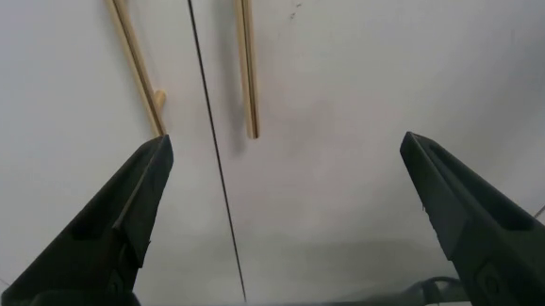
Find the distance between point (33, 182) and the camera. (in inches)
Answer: 11 inches
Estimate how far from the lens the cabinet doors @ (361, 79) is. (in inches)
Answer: 9 inches
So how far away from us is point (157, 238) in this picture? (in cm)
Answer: 37 centimetres
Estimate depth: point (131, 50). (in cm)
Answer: 19 centimetres
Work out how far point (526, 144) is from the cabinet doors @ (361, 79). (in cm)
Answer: 20 centimetres
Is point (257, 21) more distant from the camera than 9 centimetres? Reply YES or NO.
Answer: YES
